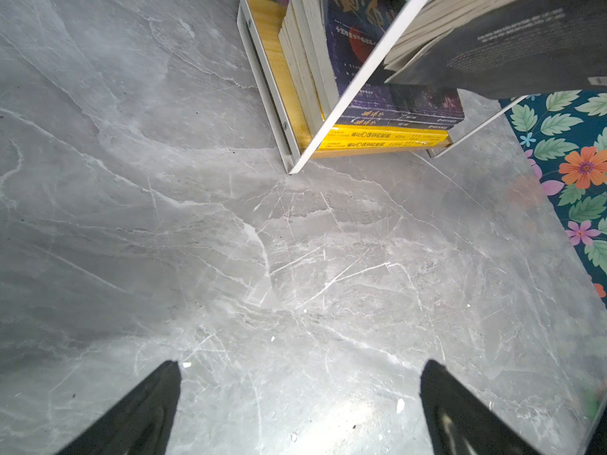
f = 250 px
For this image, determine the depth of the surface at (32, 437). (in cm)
approx. 14.7 centimeters
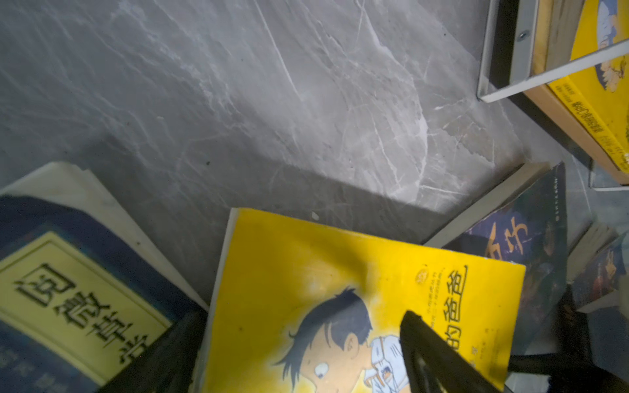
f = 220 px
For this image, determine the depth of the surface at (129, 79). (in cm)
approx. 9.8 centimeters
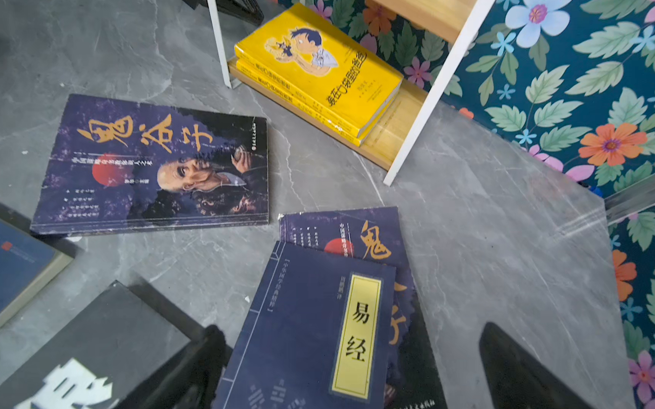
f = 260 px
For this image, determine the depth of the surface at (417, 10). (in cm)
approx. 20.7 centimeters
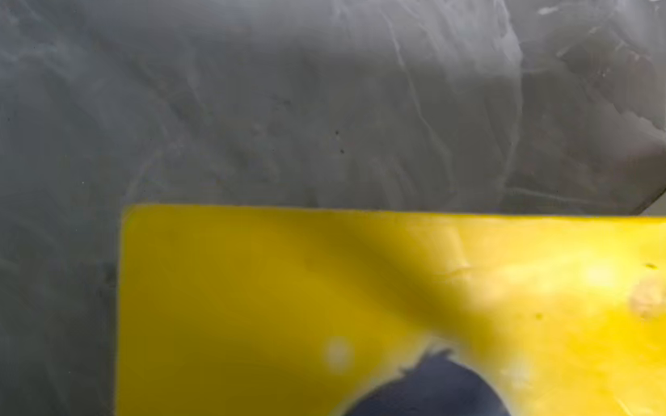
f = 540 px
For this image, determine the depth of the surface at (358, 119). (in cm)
approx. 15.2 centimeters
